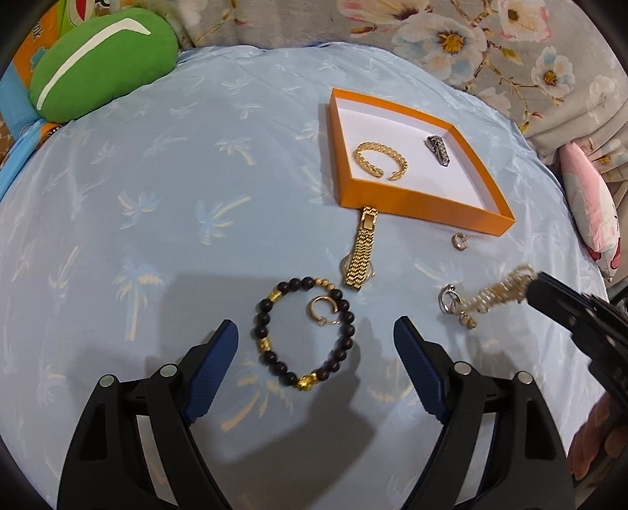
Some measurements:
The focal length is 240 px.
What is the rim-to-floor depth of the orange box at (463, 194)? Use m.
0.030 m

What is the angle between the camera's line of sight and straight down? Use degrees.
32 deg

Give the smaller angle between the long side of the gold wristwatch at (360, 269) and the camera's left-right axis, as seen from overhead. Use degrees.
72 deg

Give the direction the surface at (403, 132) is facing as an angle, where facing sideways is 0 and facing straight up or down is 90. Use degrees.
88 deg

